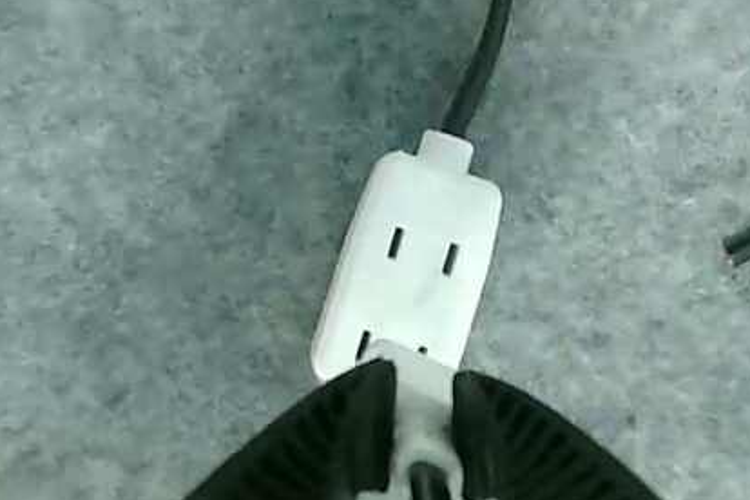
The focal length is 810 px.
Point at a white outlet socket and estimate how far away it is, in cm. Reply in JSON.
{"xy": [412, 254], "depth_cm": 16.5}
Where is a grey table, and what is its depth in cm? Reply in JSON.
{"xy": [111, 58], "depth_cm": 18.1}
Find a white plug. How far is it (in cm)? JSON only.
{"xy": [419, 421], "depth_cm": 12.3}
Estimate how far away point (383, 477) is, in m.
0.114
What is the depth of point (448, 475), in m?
0.118
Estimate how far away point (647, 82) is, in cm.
19.1
